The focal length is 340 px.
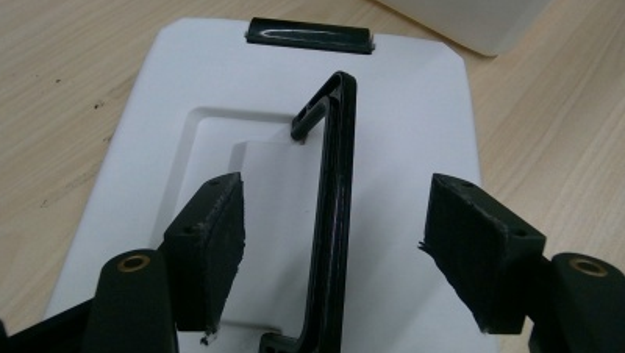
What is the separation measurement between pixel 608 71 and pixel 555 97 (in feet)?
0.15

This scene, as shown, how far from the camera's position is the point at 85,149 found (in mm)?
186

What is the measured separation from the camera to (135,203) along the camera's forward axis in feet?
0.49

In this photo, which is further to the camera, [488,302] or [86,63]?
[86,63]

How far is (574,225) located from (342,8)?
0.632 feet

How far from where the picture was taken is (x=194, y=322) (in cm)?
7.1

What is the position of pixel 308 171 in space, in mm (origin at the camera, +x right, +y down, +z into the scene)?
(-2, -3, 158)

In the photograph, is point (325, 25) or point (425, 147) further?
point (325, 25)

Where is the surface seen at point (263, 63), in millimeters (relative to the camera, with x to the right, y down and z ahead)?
(-26, -61, 180)

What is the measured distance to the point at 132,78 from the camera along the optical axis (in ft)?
0.68

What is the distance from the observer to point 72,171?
0.594 feet

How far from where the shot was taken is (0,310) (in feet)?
0.50

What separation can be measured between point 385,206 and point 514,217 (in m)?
0.08

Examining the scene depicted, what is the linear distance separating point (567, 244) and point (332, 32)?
167mm

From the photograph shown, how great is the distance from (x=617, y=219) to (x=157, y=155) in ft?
0.78

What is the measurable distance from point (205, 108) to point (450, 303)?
0.14 m

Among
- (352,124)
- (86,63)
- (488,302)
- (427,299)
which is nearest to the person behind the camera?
(488,302)

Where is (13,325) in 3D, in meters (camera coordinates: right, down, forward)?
(-0.137, 0.068, 0.151)

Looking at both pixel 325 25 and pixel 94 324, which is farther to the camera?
pixel 325 25

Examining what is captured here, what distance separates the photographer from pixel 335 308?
0.287 feet

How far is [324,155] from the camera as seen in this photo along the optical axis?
10.7 centimetres

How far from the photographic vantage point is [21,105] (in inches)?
7.74

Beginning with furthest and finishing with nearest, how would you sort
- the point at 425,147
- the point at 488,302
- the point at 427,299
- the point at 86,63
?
the point at 86,63 → the point at 425,147 → the point at 427,299 → the point at 488,302
